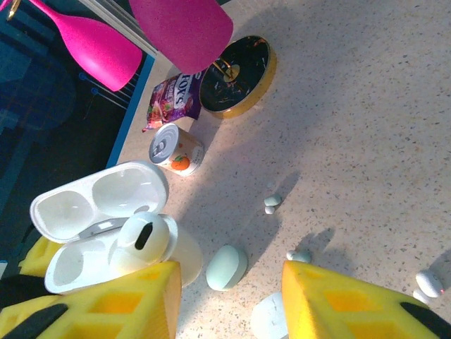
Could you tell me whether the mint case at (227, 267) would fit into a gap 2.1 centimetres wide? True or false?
False
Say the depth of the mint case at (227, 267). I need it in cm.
34.0 centimetres
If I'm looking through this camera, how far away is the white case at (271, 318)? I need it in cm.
28.1 centimetres
